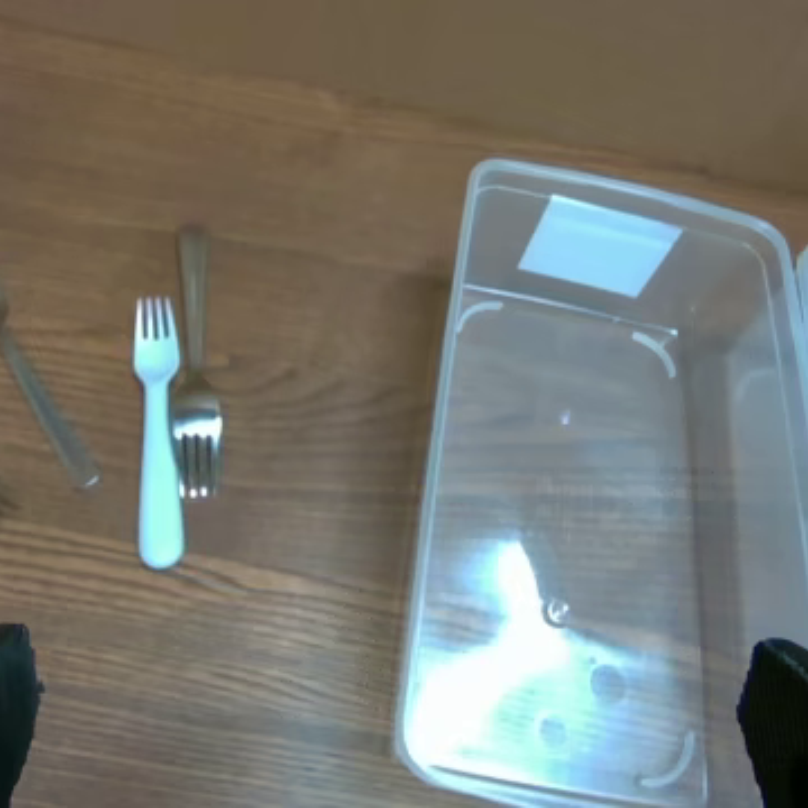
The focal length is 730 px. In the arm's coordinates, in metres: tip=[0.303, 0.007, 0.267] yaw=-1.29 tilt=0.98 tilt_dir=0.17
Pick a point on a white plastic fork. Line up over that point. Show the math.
White plastic fork: pixel (158, 349)
Where the gripper would land: (289, 775)
Offset right in the picture ≈ -0.092 m
Offset up in the picture ≈ 0.219 m
Picture right, in the arm's axes = (cos(yaw), sin(yaw)) = (cos(-1.29), sin(-1.29)) = (0.277, -0.961)
Picture up, in the arm's axes = (-sin(yaw), cos(yaw)) = (0.961, 0.277)
Move = offset right * picture right + offset up * picture up = -0.092 * (0.277, -0.961) + 0.219 * (0.961, 0.277) = (0.185, 0.149) m
New position = tip + move = (0.303, 0.007) + (0.185, 0.149) = (0.488, 0.156) m
Length of the move = sqrt(0.185^2 + 0.149^2) = 0.238 m
Already lined up (within 0.02 m)? 0.238 >= 0.02, so no
